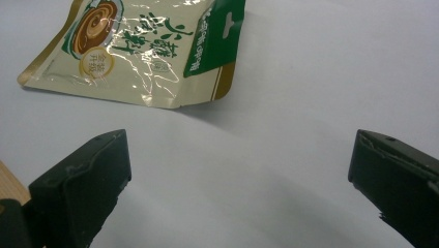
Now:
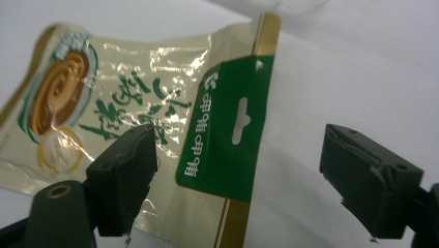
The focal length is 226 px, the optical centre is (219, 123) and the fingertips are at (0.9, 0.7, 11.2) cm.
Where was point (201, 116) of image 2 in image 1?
[200, 34]
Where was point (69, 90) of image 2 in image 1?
[103, 25]
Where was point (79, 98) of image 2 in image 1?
[110, 29]
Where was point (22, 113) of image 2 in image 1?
[65, 43]
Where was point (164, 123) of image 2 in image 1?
[173, 43]
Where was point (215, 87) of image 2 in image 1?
[210, 15]
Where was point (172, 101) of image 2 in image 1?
[179, 32]
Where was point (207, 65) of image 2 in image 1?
[203, 8]
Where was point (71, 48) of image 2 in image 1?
[103, 0]
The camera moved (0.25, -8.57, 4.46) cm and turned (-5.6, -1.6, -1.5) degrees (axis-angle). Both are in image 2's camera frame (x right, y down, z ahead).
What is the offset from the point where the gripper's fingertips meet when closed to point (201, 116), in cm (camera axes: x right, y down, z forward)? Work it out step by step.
Same point in image 1: (200, 34)
Lens distortion: small
Without the rotation = (200, 34) rotated by (5.6, 1.6, 1.5) degrees = (208, 7)
Shift in y = 7 - 116 = -109 px
Pixels from centre = 7 - 123 = -116 px
Depth = (focal length * move down - pixels from centre * move ahead) / shift = (226 * (-8.57) - (-116) * 4.46) / (-109) = (-1936.82 - (-517.36)) / (-109) = -1419.46 / (-109) = 13.0 cm
Right of the camera = (x - centre x) * depth / focal length = (201 - 219) * 13.0 / 226 = -1.0 cm
Down from the camera = (y - centre y) * depth / focal length = (116 - 123) * 13.0 / 226 = -0.4 cm
Offset = (right, down, depth) - fingertips = (-1.0, -0.4, 13.0) - (0.9, 0.7, 11.2) = (-1.9, -1.1, 1.8) cm
If I closed now, would that point be between the fingertips? no
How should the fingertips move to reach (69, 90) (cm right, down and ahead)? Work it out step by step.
Same point in image 1: (103, 25)
Lens distortion: small
Without the rotation = (103, 25) rotated by (5.6, 1.6, 1.5) degrees = (108, -4)
Shift in y = -4 - 90 = -94 px
Pixels from centre = -4 - 123 = -127 px
Depth = (focal length * move down - pixels from centre * move ahead) / shift = (226 * (-8.57) - (-127) * 4.46) / (-94) = (-1936.82 - (-566.42)) / (-94) = -1370.4 / (-94) = 14.6 cm
Right of the camera = (x - centre x) * depth / focal length = (69 - 219) * 14.6 / 226 = -9.7 cm
Down from the camera = (y - centre y) * depth / focal length = (90 - 123) * 14.6 / 226 = -2.1 cm
Offset = (right, down, depth) - fingertips = (-9.7, -2.1, 14.6) - (0.9, 0.7, 11.2) = (-10.6, -2.8, 3.4) cm
If I closed now, would that point be between the fingertips? no
